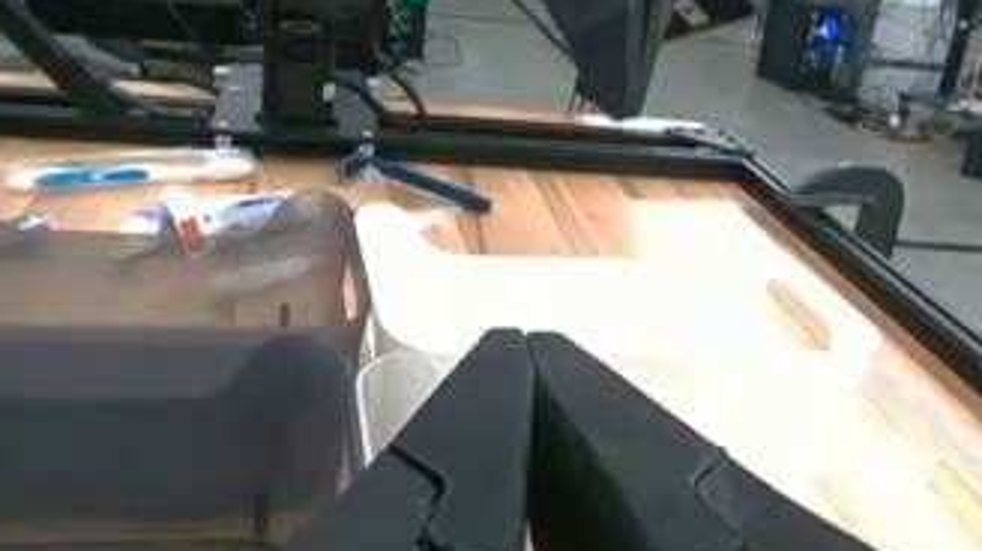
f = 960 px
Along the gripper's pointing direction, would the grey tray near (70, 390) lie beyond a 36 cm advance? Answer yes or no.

no

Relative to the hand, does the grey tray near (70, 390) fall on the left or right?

left

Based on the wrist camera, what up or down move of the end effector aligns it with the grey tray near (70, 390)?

down 12.1 cm

